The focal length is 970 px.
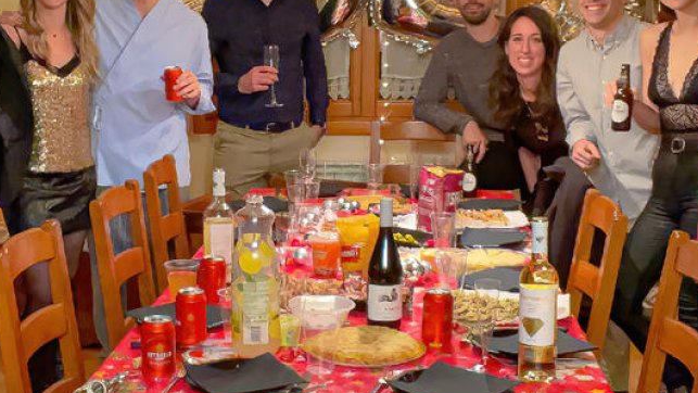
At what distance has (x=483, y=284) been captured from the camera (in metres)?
2.06

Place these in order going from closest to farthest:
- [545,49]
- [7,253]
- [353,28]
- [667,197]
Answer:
[7,253], [667,197], [545,49], [353,28]

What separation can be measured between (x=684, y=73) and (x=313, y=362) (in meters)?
1.79

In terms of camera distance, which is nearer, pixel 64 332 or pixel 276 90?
pixel 64 332

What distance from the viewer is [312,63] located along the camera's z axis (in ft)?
13.6

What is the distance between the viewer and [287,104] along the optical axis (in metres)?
4.01

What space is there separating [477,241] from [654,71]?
932mm

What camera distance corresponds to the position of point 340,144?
16.7 ft

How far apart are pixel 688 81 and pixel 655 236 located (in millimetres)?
483

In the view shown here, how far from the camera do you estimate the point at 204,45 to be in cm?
352

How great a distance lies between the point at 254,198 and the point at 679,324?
45.4 inches

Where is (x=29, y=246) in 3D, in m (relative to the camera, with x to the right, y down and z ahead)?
(-0.63, 0.10, 1.88)

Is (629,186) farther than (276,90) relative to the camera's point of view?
No

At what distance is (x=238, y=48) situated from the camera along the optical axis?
401cm

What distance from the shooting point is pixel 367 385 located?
5.23 ft

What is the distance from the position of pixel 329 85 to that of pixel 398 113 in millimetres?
396

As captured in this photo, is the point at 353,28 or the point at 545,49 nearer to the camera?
the point at 545,49

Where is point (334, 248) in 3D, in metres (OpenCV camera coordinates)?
(-0.03, 0.12, 2.27)

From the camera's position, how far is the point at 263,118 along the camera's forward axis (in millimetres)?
3980

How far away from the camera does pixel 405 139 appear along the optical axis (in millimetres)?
4365

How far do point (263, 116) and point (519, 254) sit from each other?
1.76 m

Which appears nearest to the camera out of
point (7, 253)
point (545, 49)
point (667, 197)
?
point (7, 253)

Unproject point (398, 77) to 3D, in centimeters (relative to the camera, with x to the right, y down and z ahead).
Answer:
(26, -62, 507)
